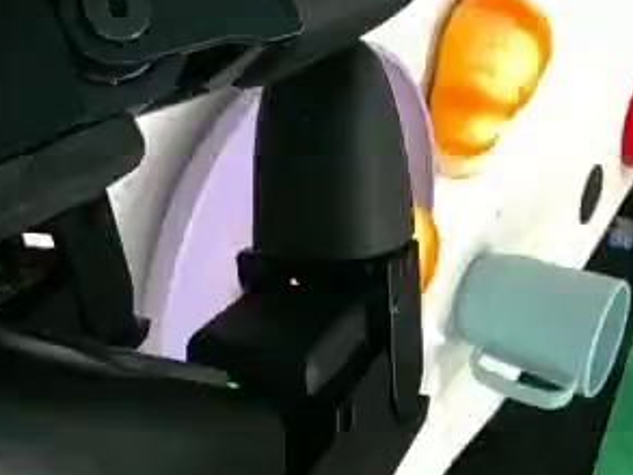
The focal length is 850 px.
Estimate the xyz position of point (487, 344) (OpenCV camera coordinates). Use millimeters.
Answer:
(111, 70, 559)

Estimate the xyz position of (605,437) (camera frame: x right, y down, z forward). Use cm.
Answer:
(34.0, 23.6, 100.5)

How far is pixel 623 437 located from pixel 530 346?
21.44 inches

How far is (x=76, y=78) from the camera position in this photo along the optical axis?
75 millimetres

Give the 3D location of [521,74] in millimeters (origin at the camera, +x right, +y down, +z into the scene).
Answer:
(107, -85, 443)

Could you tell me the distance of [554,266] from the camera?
56.2cm

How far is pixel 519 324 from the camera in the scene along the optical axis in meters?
0.543

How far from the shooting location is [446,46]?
0.433 meters

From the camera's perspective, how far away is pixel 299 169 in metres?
0.117

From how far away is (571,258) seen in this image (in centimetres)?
77.8

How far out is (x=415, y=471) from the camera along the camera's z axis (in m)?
0.571

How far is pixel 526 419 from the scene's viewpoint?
40.66 inches

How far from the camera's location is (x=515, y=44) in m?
0.436
